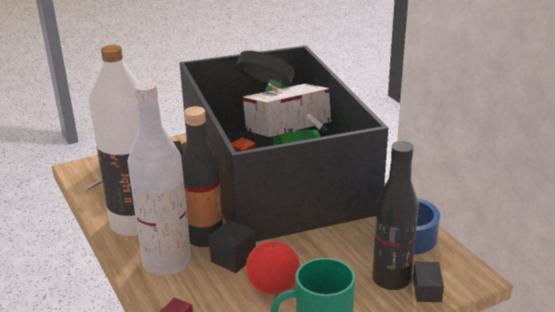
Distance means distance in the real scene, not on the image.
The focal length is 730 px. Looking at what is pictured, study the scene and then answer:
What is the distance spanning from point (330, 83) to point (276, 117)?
0.155 meters

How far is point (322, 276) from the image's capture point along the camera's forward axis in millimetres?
992

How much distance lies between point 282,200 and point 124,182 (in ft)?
0.828

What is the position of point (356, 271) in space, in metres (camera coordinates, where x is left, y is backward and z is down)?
(-0.122, -1.124, 0.179)

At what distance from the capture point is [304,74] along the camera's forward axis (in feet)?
4.928

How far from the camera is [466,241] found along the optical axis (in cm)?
168.5

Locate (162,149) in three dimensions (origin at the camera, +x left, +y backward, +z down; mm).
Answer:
(161, -1034, -9)

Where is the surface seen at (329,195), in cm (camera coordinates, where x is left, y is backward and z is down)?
(-8.5, -119.7, 6.4)

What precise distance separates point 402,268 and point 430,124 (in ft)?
2.306

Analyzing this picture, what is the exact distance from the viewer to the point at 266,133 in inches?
50.27

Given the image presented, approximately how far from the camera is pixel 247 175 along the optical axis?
112.7 cm

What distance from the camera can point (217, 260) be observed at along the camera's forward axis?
1139mm

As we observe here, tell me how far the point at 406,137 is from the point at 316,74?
46.1 centimetres

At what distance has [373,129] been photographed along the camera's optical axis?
3.827ft

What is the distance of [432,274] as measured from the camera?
3.495 feet

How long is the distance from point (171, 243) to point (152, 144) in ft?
0.539

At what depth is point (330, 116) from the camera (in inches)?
54.96

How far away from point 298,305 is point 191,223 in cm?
28.6
